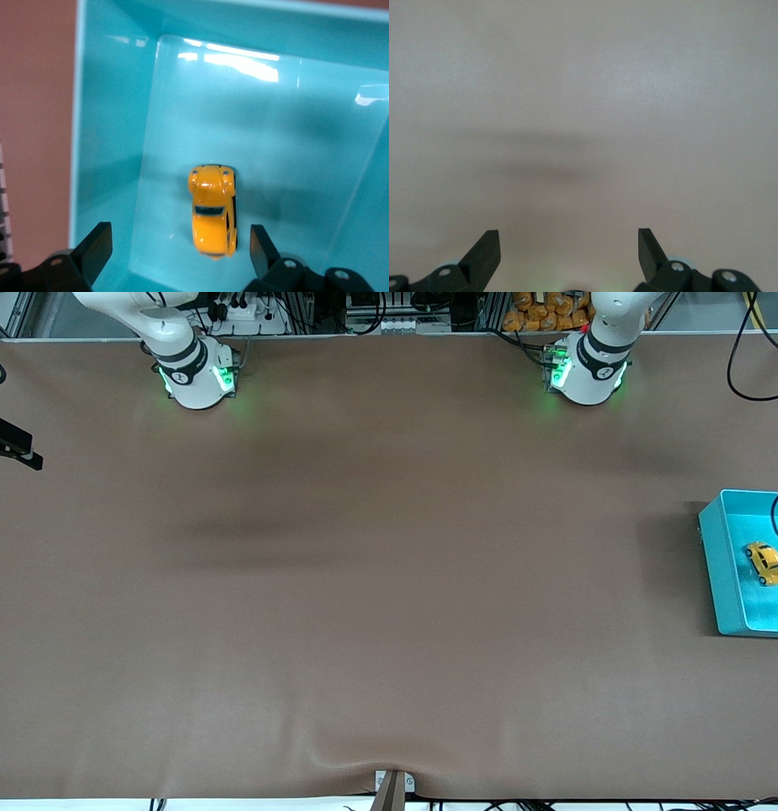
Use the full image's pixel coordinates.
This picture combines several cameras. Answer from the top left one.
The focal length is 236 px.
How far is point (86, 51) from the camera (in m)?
0.160
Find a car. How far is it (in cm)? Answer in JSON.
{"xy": [213, 210], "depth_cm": 22.7}
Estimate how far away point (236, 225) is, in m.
0.258
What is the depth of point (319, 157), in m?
0.227
